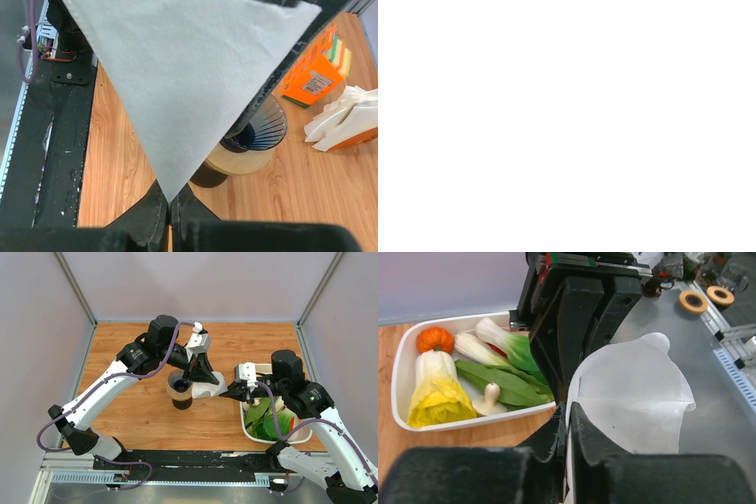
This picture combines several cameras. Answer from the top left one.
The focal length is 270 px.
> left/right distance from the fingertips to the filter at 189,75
1.2 cm right
